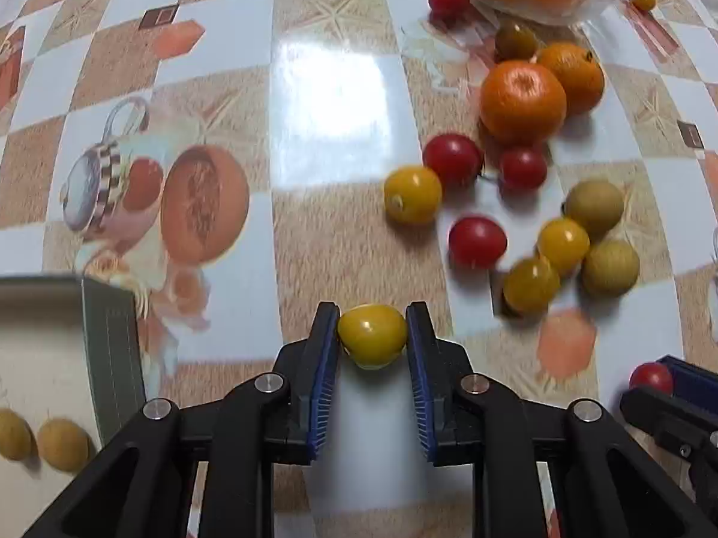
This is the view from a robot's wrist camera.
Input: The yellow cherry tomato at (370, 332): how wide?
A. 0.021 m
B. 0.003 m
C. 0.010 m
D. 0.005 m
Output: A.
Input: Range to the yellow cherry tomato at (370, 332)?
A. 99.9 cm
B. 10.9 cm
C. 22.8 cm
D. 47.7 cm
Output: B.
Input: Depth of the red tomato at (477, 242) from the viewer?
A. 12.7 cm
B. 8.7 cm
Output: A.
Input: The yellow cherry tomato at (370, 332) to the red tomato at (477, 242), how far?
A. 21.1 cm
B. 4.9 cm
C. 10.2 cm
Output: B.
